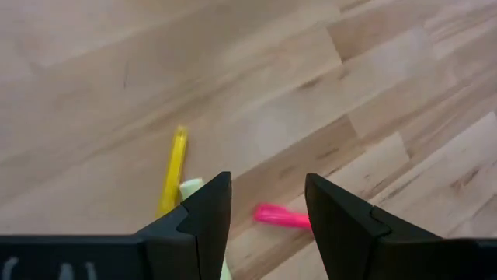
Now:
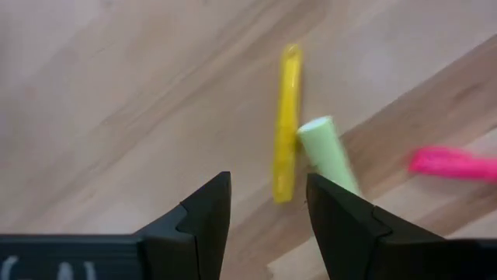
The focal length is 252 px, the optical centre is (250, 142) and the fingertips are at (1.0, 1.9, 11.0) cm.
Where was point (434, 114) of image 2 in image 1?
[270, 182]
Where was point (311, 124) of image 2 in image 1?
[189, 182]
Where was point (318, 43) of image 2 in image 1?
[200, 128]
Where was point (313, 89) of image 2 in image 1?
[194, 157]
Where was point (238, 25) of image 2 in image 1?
[146, 106]
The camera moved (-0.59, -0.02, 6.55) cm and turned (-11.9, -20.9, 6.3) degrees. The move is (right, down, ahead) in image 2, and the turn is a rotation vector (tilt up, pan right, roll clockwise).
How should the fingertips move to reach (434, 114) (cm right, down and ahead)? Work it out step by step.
In image 1: (270, 182)
Lens distortion: small
With the camera's turn undone = (270, 182) rotated by (11.9, 20.9, -6.3) degrees = (371, 122)
Parallax in x = 371 - 434 = -63 px
Pixels from centre = 371 - 250 = 121 px
Depth = (focal length * move right - pixels from centre * move ahead) / parallax = (252 * (-0.59) - 121 * 6.55) / (-63) = (-148.68 - 792.55) / (-63) = -941.23 / (-63) = 14.9 cm
Right of the camera ~ 11.0 cm
Down from the camera ~ -1.6 cm
Offset = (right, down, depth) - fingertips = (11.0, -1.6, 14.9) - (1.0, 1.9, 11.0) = (10.0, -3.5, 3.9) cm
Would the fingertips close on that exact spot? no
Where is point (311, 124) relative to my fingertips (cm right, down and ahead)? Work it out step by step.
In image 1: (189, 182)
Lens distortion: small
With the camera's turn undone = (189, 182) rotated by (11.9, 20.9, -6.3) degrees = (284, 130)
Parallax in x = 284 - 311 = -27 px
Pixels from centre = 284 - 250 = 34 px
Depth = (focal length * move right - pixels from centre * move ahead) / parallax = (252 * (-0.59) - 34 * 6.55) / (-27) = (-148.68 - 222.7) / (-27) = -371.38 / (-27) = 13.8 cm
Right of the camera = (x - centre x) * depth / focal length = (311 - 250) * 13.8 / 252 = 3.3 cm
Down from the camera = (y - centre y) * depth / focal length = (124 - 142) * 13.8 / 252 = -1.0 cm
Offset = (right, down, depth) - fingertips = (3.3, -1.0, 13.8) - (1.0, 1.9, 11.0) = (2.3, -2.9, 2.8) cm
Would the fingertips close on that exact spot? no
